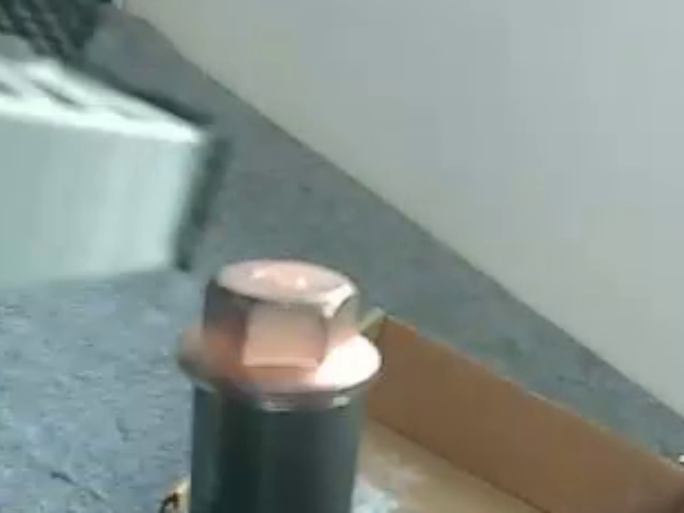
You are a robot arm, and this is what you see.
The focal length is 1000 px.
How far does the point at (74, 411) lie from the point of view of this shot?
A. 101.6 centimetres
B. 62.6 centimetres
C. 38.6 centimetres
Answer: C.
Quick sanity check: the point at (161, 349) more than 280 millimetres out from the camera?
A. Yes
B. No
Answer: A.
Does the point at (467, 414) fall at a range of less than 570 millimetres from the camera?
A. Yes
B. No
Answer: A.
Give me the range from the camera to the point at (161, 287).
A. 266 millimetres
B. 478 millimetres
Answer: B.
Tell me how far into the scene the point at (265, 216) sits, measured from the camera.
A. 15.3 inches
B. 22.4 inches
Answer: B.
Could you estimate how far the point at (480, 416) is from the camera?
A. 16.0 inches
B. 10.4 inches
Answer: A.
